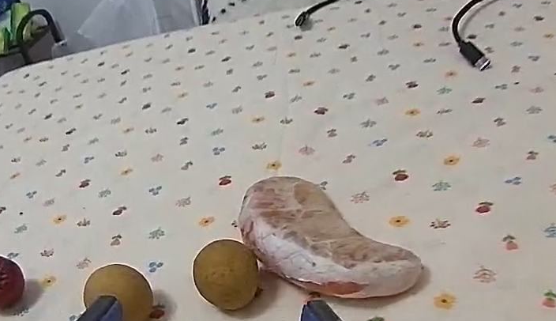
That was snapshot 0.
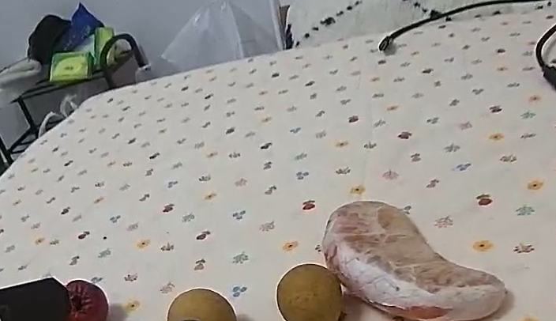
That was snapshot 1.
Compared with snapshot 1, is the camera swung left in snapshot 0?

No.

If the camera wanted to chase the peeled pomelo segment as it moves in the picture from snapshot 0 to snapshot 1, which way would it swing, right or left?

Right.

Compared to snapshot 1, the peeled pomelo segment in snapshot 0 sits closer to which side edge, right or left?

Left.

